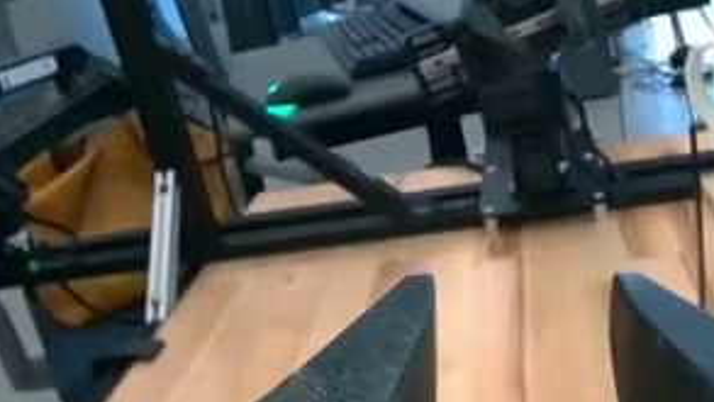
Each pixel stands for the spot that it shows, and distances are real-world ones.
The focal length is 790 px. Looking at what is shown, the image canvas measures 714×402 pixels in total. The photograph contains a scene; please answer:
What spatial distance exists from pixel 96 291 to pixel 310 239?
0.359 meters

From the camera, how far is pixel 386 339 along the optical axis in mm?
84

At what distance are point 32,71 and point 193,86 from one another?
0.495m

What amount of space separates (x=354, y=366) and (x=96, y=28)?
5.082 feet

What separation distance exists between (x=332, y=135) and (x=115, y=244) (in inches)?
12.71

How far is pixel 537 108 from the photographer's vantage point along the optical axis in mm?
744

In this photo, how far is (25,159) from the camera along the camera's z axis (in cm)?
99.3

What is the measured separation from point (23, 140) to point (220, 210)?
0.281 meters

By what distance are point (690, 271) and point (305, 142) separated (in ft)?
1.269

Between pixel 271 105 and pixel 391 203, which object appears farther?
pixel 271 105

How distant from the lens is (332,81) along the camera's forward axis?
113.6 cm

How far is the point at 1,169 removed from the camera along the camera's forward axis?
3.067 feet

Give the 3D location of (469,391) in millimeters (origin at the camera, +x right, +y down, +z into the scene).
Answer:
(81, 135, 559)

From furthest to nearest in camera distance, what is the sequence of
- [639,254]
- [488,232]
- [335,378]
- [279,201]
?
[279,201]
[488,232]
[639,254]
[335,378]

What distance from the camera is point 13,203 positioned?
92.9 cm

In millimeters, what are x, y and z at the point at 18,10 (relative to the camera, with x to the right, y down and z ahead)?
(-612, -350, 1509)

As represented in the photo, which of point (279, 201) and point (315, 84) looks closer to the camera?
point (279, 201)

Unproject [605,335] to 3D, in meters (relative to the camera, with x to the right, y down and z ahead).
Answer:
(0.187, 0.101, 0.577)

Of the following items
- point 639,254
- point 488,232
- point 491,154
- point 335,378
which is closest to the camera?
point 335,378

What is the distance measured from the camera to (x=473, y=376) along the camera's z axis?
575mm

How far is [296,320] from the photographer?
0.716 m

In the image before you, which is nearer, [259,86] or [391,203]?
[391,203]

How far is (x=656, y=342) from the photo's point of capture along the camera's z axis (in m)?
0.084
